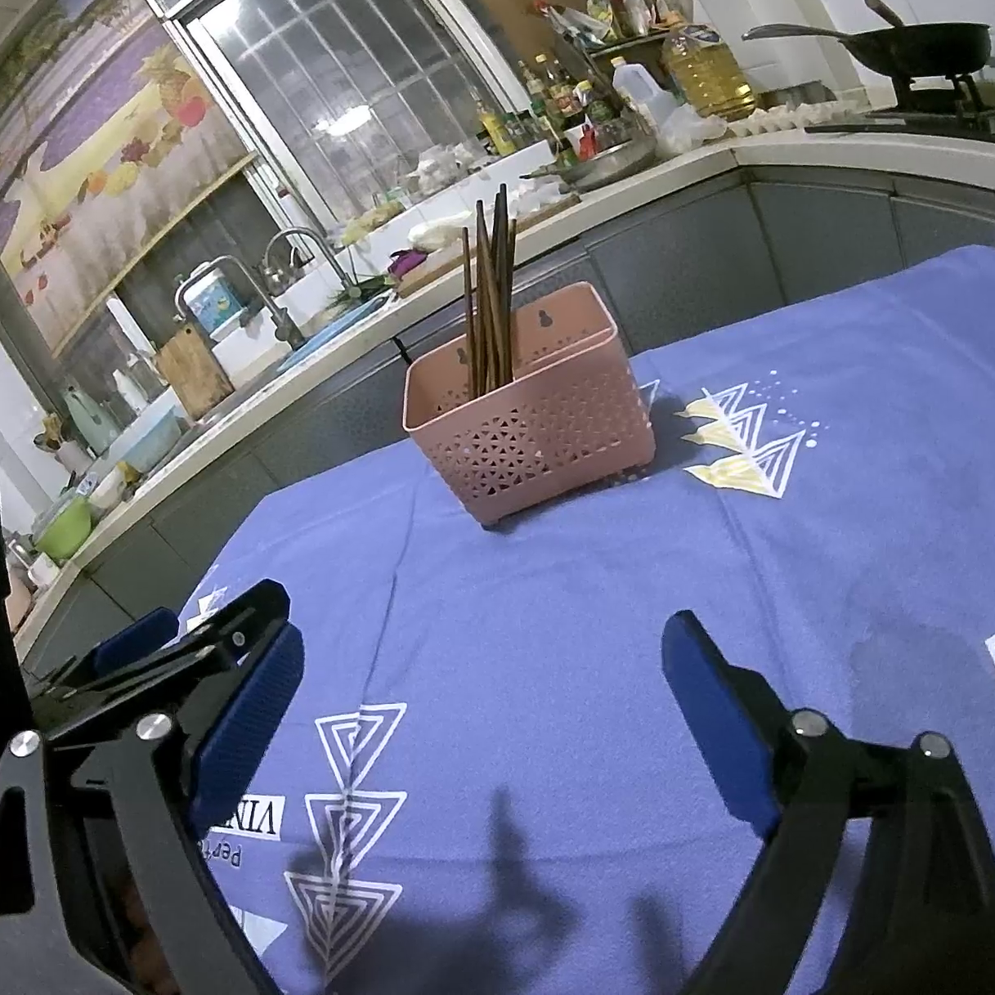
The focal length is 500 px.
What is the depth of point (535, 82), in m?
1.082
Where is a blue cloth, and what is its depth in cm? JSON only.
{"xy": [537, 826], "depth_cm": 20.8}
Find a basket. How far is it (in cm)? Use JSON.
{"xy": [568, 421], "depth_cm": 34.4}
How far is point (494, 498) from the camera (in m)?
0.386
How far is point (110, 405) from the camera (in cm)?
144.1
